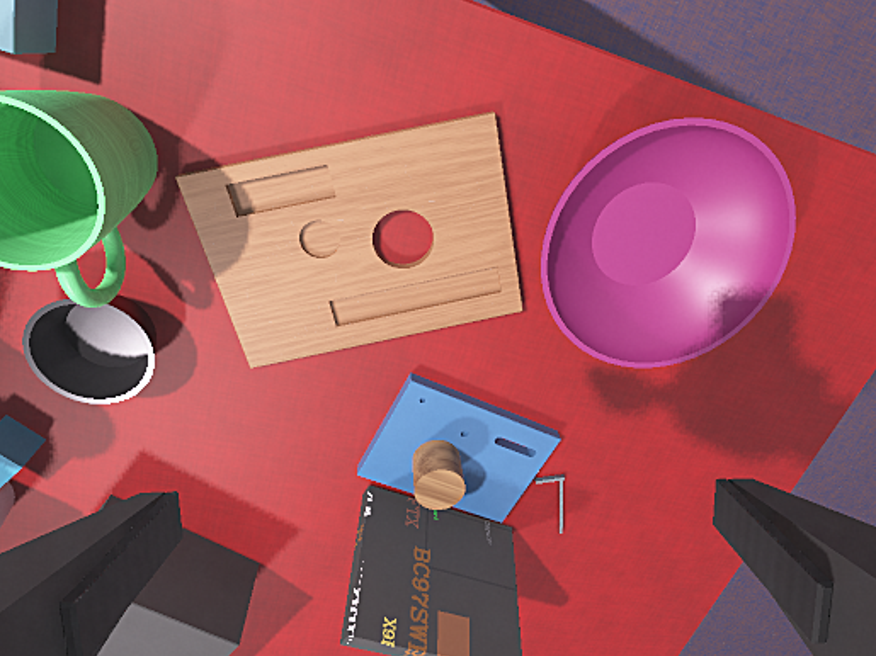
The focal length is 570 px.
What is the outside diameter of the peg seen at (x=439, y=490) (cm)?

3.7 cm

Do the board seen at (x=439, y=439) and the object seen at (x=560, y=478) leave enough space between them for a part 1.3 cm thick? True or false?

false

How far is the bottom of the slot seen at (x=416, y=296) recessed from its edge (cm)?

0.4 cm

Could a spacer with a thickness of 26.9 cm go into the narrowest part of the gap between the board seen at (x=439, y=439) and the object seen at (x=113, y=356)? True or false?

false

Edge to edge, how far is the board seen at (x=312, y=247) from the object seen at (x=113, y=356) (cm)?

4.8 cm

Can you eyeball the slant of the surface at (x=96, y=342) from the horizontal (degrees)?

0 deg

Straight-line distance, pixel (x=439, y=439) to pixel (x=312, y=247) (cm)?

17.4 cm

